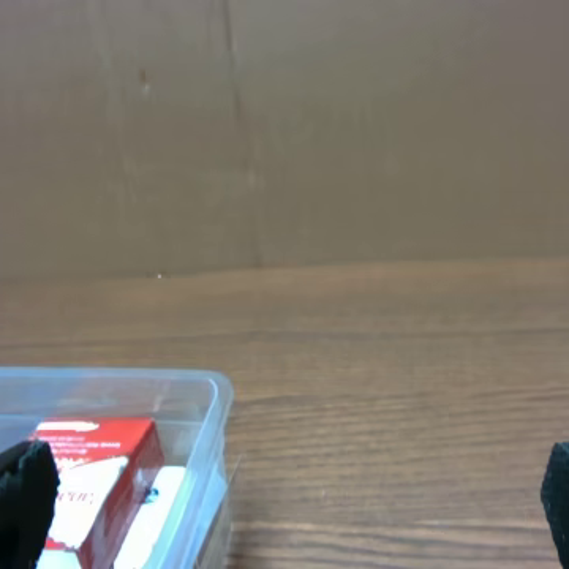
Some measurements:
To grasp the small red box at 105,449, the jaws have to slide left.
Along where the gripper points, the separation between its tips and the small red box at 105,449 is 0.134m.
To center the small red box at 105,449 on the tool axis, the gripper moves 0.099m to the left and 0.120m down.
